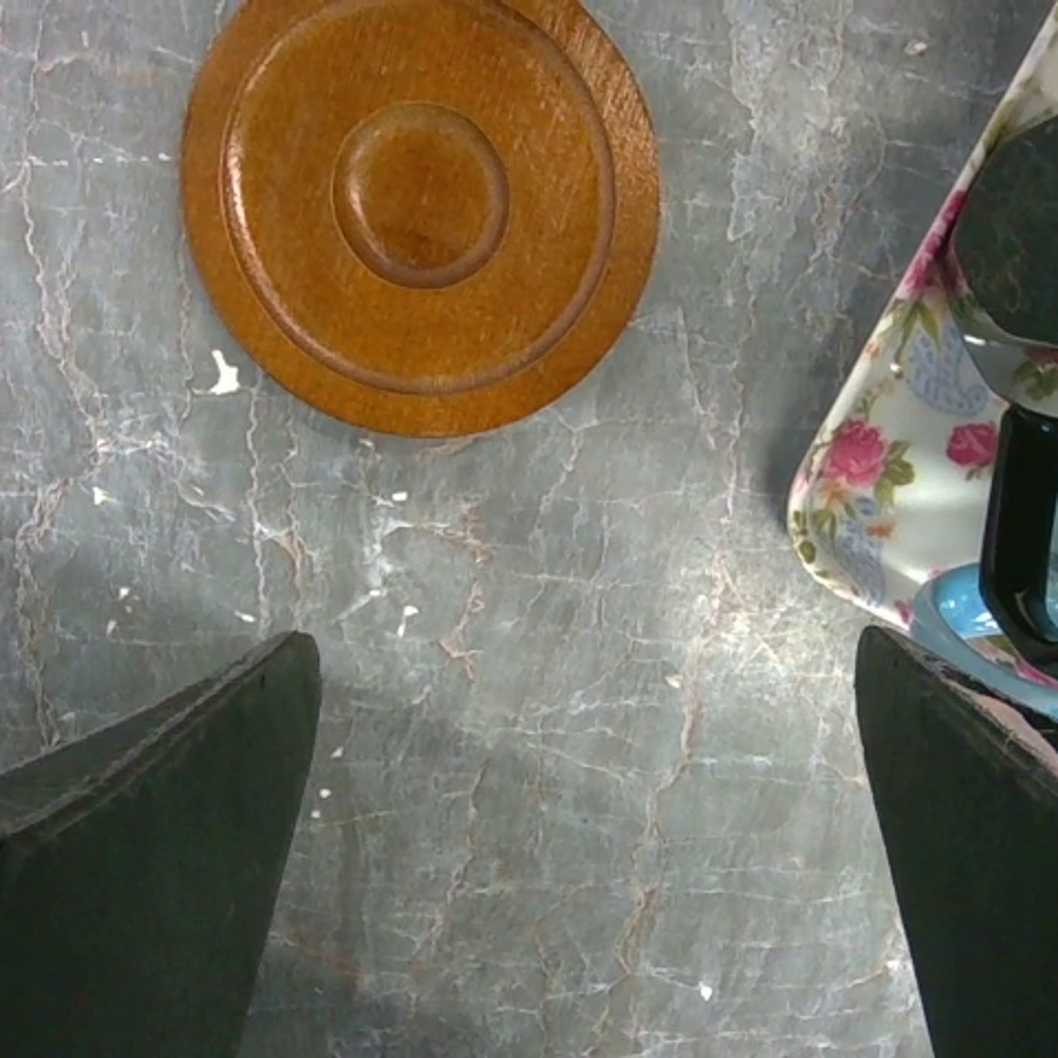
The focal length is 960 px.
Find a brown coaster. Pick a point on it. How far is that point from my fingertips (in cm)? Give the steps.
Where the fingertips would meet: at (582, 651), depth ≈ 14.9 cm
Brown coaster: at (419, 148), depth ≈ 21.7 cm
Ahead = object depth − fingertip depth = 21.7 − 14.9 = 6.8 cm
Right of the fingertips ≈ -3.8 cm
Down from the fingertips ≈ -10.6 cm
Straight-line distance = √(ahead² + right² + down²) = √(6.8² + (-3.8)² + (-10.6)²) = 13.2 cm
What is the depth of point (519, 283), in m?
0.224
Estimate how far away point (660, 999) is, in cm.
29.4
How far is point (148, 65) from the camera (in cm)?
21.6
